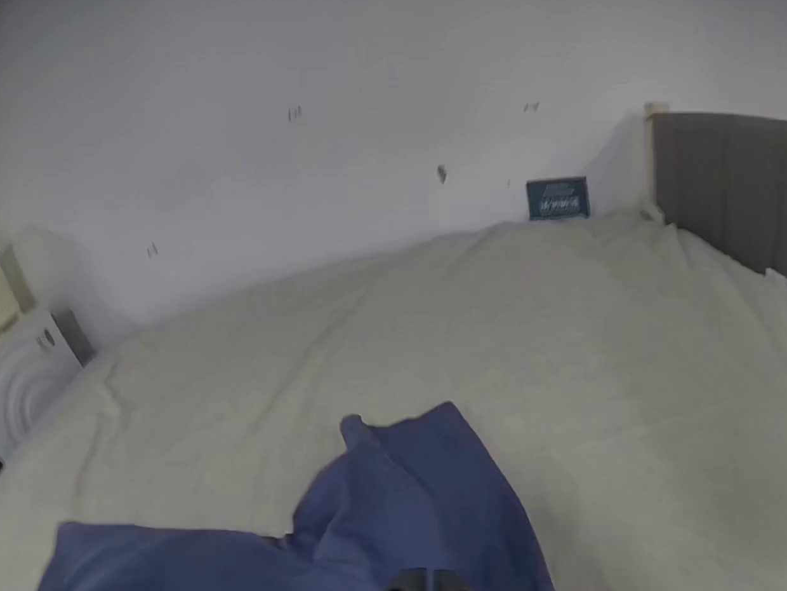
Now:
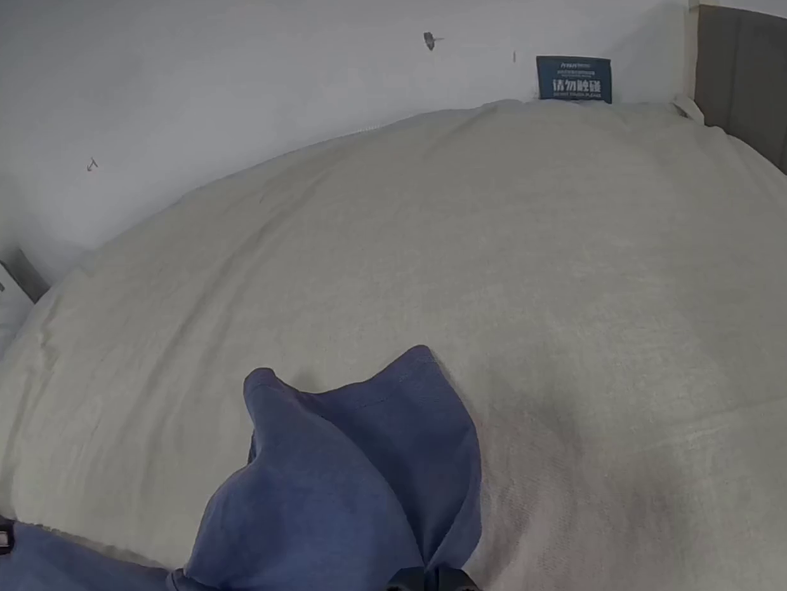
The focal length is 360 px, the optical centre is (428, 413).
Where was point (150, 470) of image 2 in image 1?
[261, 481]
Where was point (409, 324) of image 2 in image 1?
[444, 393]
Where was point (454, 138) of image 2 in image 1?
[465, 260]
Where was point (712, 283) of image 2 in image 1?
[637, 353]
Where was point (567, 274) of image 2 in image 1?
[540, 359]
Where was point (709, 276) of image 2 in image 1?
[636, 349]
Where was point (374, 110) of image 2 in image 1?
[399, 229]
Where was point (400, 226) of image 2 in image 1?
[432, 332]
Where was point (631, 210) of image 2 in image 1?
[587, 311]
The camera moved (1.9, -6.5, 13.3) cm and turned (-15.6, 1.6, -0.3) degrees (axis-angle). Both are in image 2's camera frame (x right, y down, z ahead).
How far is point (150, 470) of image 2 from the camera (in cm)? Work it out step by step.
In image 1: (261, 481)
Lens distortion: too large to triangulate
Estimated depth ≈ 20.5 cm
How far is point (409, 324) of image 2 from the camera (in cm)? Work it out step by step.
In image 1: (444, 393)
Lens distortion: small
Corrected for the turn = (444, 393) rotated by (15.6, -1.6, 0.3) degrees = (435, 291)
Parallax in y = 291 − 324 = -33 px
Pixels from centre = 291 − 413 = -122 px
Depth = (focal length × move down − pixels from centre × move ahead) ÷ parallax = (360 × (-6.5) − (-122) × 13.3) ÷ (-33) = (-2340 − (-1622.6)) ÷ (-33) = -717.4 ÷ (-33) = 21.7 cm
